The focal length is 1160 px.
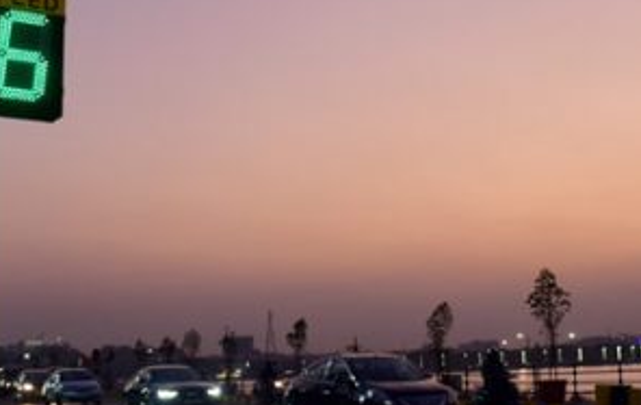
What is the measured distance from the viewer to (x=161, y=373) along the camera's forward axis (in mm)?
35084

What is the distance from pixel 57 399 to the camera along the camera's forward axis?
45.9 m

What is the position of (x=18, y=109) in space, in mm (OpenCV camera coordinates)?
(-1851, -578, 7424)

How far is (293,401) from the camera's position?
24089mm

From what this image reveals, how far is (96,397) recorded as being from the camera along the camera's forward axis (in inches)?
1790

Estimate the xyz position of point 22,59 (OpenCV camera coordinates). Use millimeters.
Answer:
(-1839, -893, 7475)

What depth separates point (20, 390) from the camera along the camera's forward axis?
6052 cm

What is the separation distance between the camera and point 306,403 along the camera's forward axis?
23.5 metres

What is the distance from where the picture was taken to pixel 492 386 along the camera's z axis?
84.1 ft

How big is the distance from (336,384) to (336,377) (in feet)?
0.61

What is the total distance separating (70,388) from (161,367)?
11014 millimetres

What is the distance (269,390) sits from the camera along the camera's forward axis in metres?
41.6

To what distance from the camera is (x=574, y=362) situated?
3144 cm

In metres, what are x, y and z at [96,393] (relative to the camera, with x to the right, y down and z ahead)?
(-8.44, 7.25, 45.68)

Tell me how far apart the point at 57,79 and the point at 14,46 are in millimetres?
332
